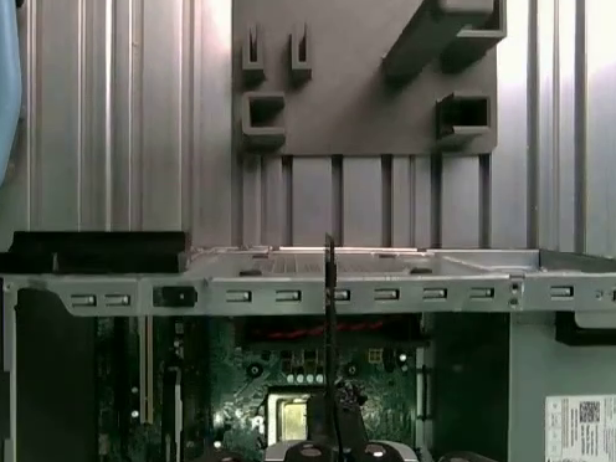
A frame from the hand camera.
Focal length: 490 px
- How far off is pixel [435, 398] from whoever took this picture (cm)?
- 36.6 centimetres
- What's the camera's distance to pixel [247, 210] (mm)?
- 387 millimetres
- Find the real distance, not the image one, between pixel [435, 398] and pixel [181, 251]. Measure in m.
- 0.230 metres
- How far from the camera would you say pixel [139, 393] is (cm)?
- 36.5 centimetres
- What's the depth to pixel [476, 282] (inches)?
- 8.8 inches
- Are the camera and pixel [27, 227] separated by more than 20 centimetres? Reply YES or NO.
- YES
